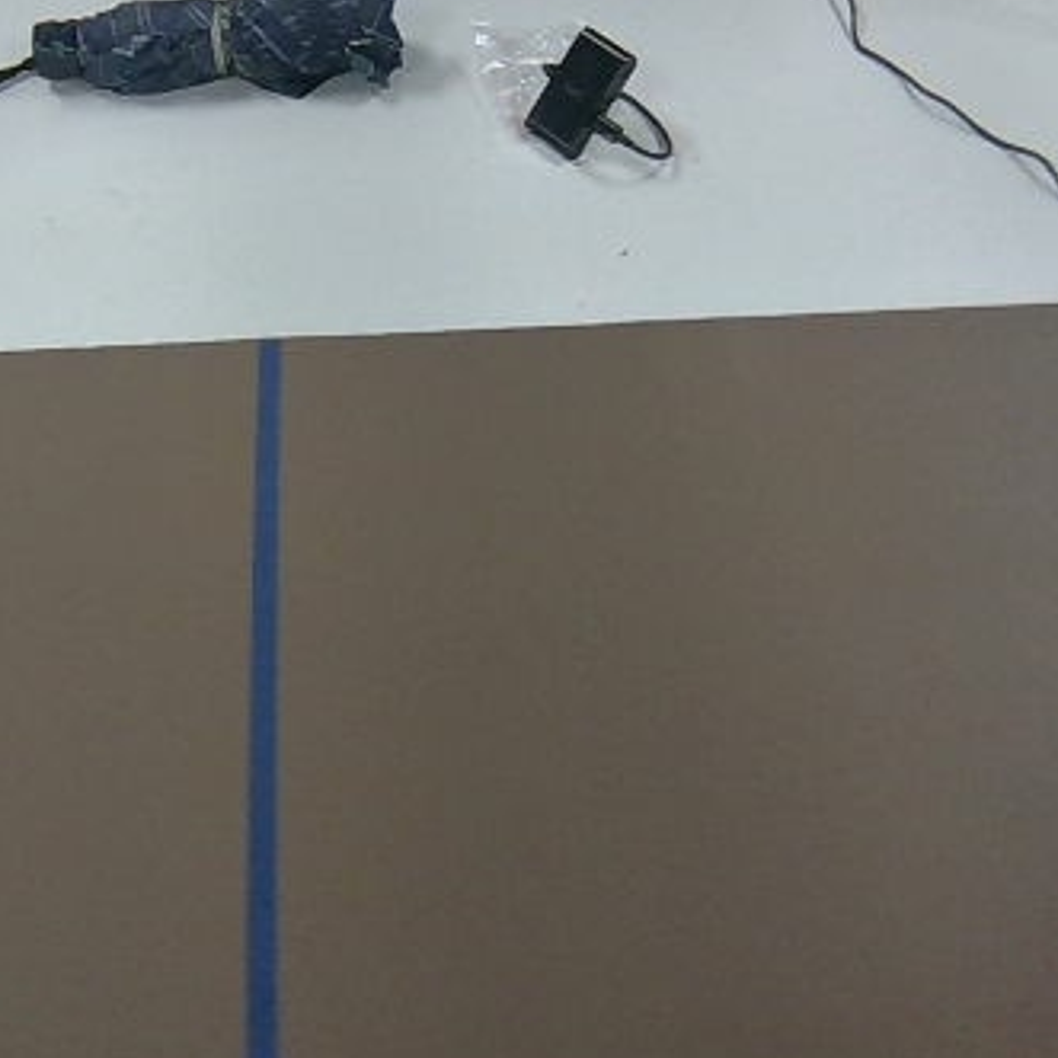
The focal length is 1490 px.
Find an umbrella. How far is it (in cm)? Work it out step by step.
Location: (289, 39)
Edge pixels: (164, 0), (168, 89)
Apparent size = sqrt((168 - 164)^2 + (89 - 0)^2) = 89 px
Actual size ≈ 5.8 cm
Depth = focal length * actual size / apparent size = 1490 * 5.8 / 89 = 97.1 cm
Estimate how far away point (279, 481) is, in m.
0.620
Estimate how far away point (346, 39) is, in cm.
97.0
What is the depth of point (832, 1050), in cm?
45.5
